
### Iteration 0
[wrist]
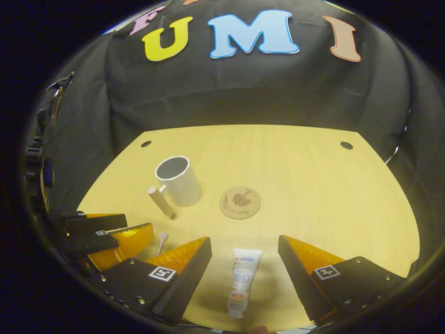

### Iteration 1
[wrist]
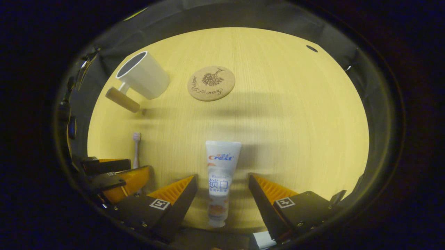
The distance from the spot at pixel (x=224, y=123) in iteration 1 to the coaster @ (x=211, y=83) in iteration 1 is nine centimetres.
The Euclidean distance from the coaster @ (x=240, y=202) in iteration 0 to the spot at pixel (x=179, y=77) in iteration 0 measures sixty-six centimetres.
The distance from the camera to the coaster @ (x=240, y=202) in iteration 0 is thirty-one centimetres.
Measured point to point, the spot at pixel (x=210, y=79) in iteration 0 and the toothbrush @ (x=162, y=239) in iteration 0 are sixty-four centimetres apart.
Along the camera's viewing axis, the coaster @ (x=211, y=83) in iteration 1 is nineteen centimetres out.
